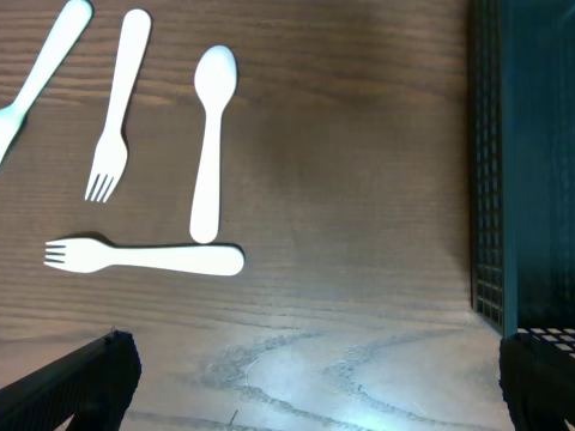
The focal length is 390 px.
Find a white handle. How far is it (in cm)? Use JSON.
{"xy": [55, 53], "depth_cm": 31.6}
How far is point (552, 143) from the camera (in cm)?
30.8
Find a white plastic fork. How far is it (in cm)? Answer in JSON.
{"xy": [77, 255], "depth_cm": 30.7}
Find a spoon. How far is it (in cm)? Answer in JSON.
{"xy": [216, 77], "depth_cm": 31.4}
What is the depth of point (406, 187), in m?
0.310
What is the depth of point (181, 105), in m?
0.315
